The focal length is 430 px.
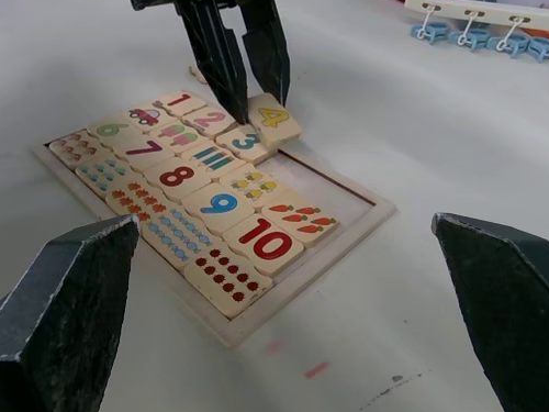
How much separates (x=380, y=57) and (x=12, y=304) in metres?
0.41

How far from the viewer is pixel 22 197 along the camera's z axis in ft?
0.77

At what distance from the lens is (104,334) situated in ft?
0.26

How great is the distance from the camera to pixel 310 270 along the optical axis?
206 millimetres

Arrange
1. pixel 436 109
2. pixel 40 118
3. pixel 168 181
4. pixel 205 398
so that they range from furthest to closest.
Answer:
pixel 436 109
pixel 40 118
pixel 168 181
pixel 205 398

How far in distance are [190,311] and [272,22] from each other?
0.17 metres

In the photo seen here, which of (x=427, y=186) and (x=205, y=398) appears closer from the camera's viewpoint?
(x=205, y=398)

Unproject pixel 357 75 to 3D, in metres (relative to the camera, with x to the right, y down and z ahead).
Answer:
(0.073, -0.116, 0.381)

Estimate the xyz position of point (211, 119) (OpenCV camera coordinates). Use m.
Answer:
(-0.045, -0.062, 0.301)

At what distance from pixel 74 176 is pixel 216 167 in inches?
3.41

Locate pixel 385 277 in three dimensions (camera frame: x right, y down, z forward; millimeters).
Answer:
(53, 34, 209)

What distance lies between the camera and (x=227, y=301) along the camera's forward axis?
18.7 centimetres

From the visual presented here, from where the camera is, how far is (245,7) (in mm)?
259

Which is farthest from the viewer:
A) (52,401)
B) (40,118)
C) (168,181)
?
(40,118)

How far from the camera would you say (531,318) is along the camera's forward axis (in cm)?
7.2

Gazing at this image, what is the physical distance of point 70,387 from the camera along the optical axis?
6.5 centimetres

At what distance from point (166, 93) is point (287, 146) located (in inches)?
4.76

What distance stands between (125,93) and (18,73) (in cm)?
11.0

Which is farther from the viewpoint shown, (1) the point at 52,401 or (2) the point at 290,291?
(2) the point at 290,291

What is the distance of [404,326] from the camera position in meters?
0.19

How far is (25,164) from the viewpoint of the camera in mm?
259

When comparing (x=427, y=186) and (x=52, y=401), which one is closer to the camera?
(x=52, y=401)

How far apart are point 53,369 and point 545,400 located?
0.250 ft
